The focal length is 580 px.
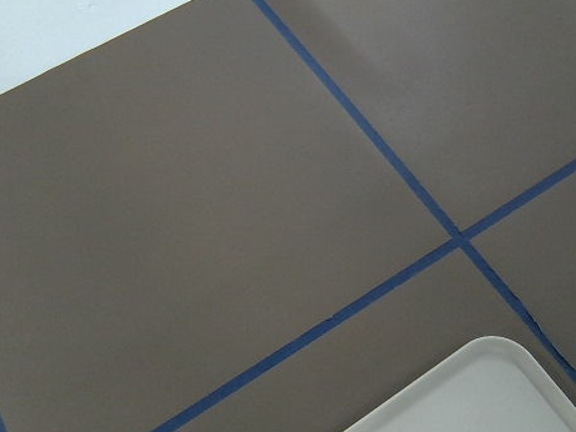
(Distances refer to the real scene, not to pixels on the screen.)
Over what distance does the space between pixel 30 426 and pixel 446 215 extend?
38.3cm

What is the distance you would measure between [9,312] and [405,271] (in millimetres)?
341

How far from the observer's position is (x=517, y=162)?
20.53 inches

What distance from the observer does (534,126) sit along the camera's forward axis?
0.537 meters

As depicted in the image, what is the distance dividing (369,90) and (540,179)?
0.186 m

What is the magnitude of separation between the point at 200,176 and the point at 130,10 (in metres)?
0.380

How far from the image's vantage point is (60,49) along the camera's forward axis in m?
0.800

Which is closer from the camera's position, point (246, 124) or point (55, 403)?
point (55, 403)

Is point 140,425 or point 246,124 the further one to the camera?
point 246,124

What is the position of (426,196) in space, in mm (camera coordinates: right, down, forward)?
(125, -18, 517)

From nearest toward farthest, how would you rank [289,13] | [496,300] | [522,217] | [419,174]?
1. [496,300]
2. [522,217]
3. [419,174]
4. [289,13]

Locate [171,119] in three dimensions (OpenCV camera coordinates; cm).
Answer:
(-11.4, -9.5, 59.2)

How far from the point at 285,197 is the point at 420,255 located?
0.133 meters

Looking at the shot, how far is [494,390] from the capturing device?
1.406ft

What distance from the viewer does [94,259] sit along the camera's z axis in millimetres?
529

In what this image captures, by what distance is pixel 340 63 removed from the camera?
60.0 centimetres

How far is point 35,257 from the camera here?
53.7 centimetres

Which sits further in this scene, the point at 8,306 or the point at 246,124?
the point at 246,124

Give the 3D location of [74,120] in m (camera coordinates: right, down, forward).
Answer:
(-0.213, -0.095, 0.606)

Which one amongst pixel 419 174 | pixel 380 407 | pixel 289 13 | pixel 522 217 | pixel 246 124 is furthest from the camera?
pixel 289 13

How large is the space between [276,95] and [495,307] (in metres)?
0.295

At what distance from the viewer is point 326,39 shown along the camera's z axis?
0.617m

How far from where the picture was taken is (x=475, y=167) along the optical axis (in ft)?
1.721
